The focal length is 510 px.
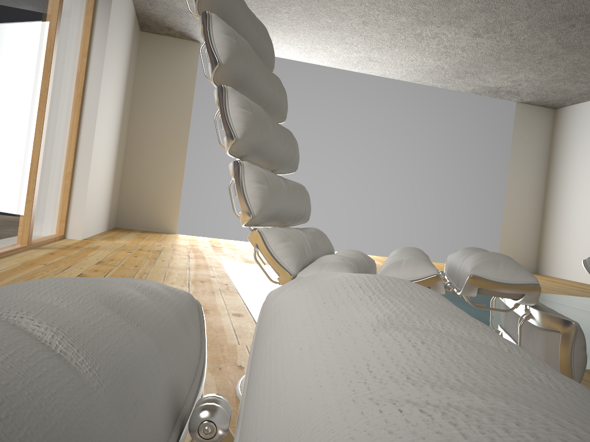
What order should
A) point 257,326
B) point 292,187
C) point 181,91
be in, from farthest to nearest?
1. point 181,91
2. point 292,187
3. point 257,326

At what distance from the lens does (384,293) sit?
23 cm

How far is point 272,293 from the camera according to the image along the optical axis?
36cm

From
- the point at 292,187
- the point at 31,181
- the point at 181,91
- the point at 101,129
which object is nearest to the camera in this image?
the point at 292,187

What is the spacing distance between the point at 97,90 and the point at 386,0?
265 cm

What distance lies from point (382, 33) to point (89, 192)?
3.35 m

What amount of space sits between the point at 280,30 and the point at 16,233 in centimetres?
373

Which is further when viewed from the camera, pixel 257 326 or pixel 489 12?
pixel 489 12

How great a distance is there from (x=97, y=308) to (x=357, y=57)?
21.1ft

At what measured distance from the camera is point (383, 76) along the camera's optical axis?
22.8ft

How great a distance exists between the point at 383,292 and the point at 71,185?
14.4ft

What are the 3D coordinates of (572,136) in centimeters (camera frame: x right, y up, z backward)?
(389, 98, -716)

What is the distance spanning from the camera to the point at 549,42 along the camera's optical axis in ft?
16.8

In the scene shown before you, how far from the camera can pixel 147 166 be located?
6.35 m

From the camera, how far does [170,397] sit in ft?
0.83

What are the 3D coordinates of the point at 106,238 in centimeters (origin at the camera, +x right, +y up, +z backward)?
(-171, -30, -465)

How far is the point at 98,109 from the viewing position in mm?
4246

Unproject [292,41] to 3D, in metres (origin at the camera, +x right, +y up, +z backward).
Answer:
(-0.02, 1.94, -6.00)

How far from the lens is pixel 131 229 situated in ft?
20.7

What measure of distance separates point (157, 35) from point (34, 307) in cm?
672

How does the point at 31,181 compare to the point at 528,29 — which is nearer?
the point at 31,181

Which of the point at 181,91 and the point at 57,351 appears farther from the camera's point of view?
the point at 181,91

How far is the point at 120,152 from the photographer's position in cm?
593
